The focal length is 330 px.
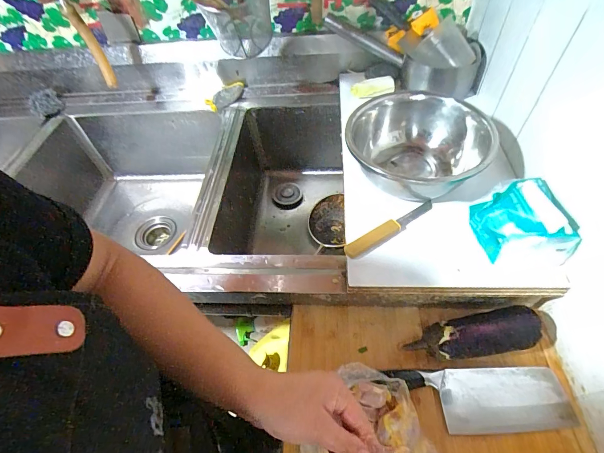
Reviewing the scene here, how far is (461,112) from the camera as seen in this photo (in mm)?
547

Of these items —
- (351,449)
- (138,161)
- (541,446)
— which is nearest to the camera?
(351,449)

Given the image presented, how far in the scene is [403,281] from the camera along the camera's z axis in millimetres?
470

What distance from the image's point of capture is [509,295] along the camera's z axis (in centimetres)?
46.6

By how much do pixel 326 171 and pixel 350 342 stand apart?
577 mm

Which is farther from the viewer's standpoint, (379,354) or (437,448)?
(379,354)

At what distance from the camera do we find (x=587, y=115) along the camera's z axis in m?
0.46

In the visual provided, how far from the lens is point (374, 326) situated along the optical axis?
0.52 meters

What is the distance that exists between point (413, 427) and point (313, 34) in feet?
2.67

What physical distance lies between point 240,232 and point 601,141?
757mm

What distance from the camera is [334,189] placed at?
95.4cm

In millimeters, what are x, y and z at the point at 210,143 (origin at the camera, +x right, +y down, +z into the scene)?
(-262, -237, 938)

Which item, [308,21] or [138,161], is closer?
[308,21]

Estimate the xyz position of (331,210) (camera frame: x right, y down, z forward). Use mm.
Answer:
(80, -43, 880)

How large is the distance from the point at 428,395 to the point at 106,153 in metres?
1.01

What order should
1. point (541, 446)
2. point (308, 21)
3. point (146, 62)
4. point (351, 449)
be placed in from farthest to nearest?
point (146, 62)
point (308, 21)
point (541, 446)
point (351, 449)

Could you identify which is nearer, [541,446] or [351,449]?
[351,449]

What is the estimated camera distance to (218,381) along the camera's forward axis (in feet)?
0.96

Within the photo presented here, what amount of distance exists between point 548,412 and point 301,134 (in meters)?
0.78

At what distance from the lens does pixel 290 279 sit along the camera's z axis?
51.9 cm

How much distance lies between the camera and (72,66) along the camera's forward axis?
876 mm

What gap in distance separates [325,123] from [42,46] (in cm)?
76.9

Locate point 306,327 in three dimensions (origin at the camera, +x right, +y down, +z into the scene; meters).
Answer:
(0.008, 0.162, 0.521)
